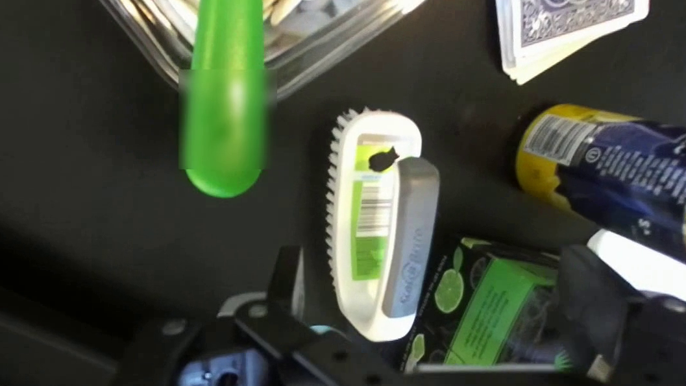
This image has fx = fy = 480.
> What's the depth of the brush in this frame (cm)? Return JSON.
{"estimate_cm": 22.3}
